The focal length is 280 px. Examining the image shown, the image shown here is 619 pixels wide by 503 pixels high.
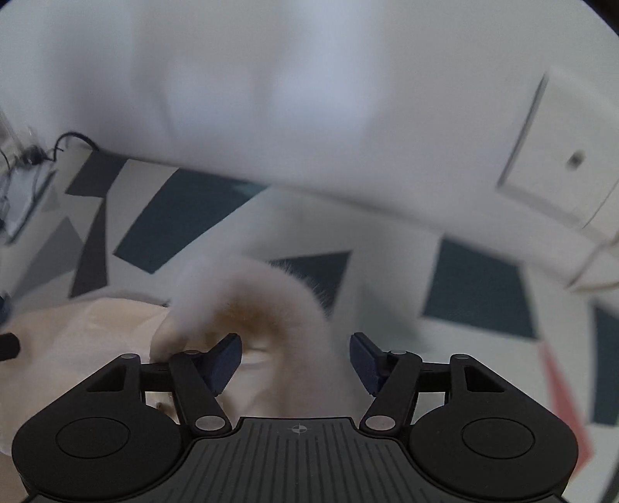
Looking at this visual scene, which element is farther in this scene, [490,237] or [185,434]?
[490,237]

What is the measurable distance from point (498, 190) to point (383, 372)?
180mm

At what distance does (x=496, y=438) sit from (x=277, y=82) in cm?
23.5

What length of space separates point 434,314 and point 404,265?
0.047 m

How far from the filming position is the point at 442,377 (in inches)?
3.11

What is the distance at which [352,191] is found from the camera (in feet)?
0.807

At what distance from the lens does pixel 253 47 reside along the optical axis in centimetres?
16.7

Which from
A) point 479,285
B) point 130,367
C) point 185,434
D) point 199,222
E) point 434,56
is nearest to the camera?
point 185,434

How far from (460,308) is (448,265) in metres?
0.039

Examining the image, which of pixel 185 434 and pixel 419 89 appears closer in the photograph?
pixel 185 434

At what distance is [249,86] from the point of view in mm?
197

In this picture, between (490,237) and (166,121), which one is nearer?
(490,237)

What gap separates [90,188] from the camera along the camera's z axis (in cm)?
28.7

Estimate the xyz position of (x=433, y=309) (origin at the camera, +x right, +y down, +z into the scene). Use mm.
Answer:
(105, 30, 201)

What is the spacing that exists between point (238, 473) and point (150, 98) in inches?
12.67

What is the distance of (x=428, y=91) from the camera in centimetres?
14.8

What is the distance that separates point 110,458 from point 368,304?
19.1cm

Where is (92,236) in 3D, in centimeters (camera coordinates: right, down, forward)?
(-20.6, -3.3, 24.5)

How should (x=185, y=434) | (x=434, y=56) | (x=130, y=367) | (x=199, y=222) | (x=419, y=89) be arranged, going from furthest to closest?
(x=199, y=222)
(x=419, y=89)
(x=434, y=56)
(x=130, y=367)
(x=185, y=434)

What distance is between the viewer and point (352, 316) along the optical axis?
0.203m

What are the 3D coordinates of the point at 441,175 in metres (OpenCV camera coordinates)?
(0.113, -0.071, 0.194)

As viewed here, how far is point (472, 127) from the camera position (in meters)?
0.152

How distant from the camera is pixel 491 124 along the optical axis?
0.142m
